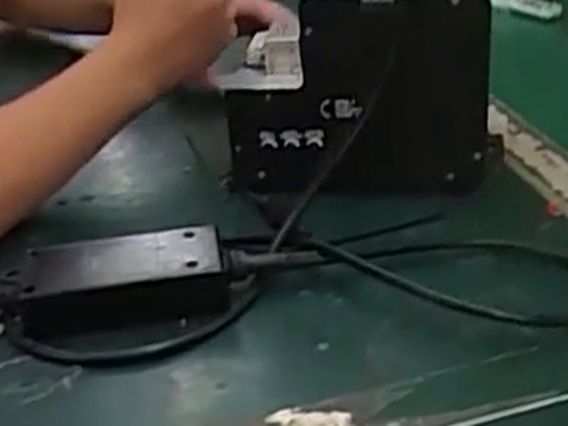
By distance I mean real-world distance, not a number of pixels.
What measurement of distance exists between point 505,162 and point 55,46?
53.5cm

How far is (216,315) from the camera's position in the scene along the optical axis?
21.67 inches

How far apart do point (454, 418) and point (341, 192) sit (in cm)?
24.4

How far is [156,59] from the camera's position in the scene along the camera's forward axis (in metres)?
0.68

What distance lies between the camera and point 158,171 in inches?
28.38

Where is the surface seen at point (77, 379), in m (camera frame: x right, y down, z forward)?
(-0.110, 0.089, 0.510)

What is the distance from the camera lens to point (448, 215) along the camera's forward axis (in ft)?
2.08

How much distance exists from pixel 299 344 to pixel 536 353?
128mm

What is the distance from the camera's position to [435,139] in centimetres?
64.8

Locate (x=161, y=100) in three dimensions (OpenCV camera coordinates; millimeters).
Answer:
(-97, -89, 758)

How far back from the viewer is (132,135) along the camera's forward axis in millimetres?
751

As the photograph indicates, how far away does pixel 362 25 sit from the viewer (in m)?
0.60

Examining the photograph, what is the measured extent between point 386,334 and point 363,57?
19.1cm

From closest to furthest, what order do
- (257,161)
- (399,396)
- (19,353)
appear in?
(399,396) < (19,353) < (257,161)

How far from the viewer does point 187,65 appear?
706mm

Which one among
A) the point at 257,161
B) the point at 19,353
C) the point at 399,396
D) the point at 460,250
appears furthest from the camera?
the point at 257,161

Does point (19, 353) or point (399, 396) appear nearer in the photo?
point (399, 396)

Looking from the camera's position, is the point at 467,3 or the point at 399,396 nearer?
the point at 399,396

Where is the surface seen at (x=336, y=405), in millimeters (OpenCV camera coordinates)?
(26, 97, 473)

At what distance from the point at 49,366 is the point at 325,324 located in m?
0.15

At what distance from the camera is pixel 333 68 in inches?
24.54

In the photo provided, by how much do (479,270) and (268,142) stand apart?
0.18 m

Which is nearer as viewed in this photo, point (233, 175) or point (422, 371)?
point (422, 371)
